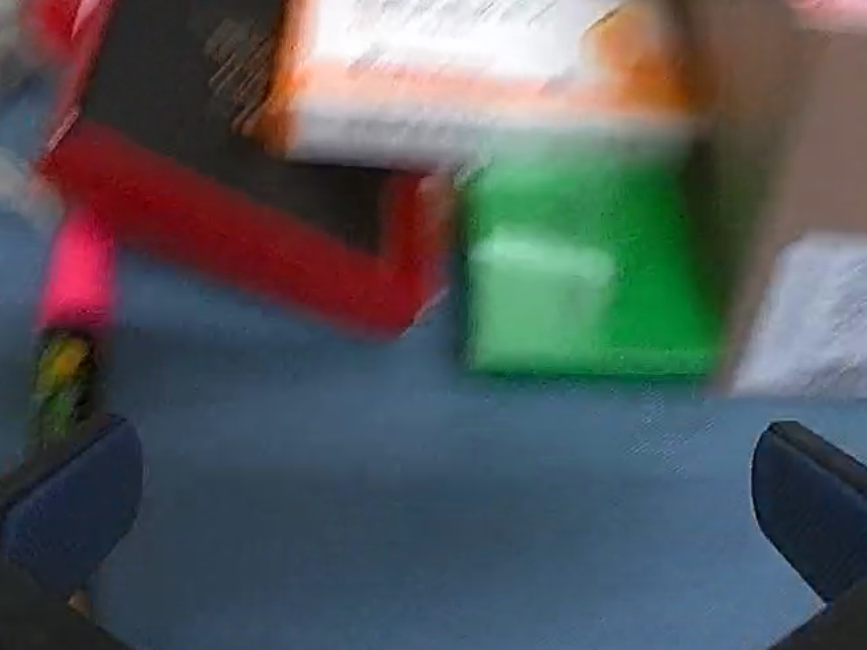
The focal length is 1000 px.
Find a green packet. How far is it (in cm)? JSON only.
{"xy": [580, 247], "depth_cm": 25.4}
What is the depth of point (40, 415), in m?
0.217
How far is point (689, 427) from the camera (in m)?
0.241
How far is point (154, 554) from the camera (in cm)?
20.4
